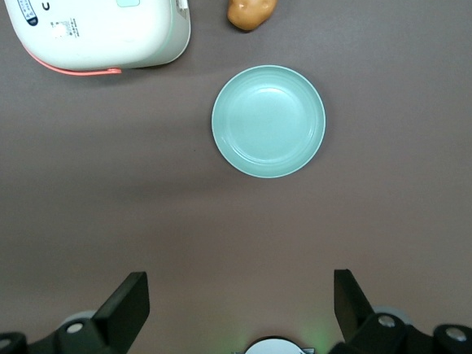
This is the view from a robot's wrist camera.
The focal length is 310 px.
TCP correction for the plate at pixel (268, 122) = 1.6 centimeters right, 6.6 centimeters up
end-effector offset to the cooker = 18.5 centimeters left, 19.2 centimeters up, 22.3 centimeters forward
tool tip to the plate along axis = 41.9 centimeters
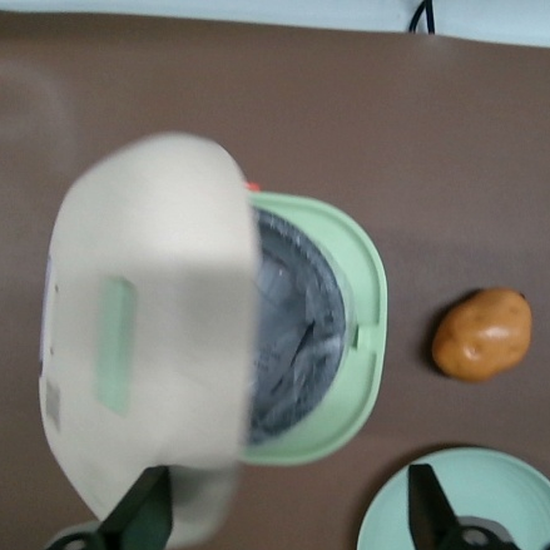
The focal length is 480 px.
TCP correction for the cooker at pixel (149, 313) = 4.4 centimeters left, 5.0 centimeters up
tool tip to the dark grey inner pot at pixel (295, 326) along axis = 12.5 centimeters
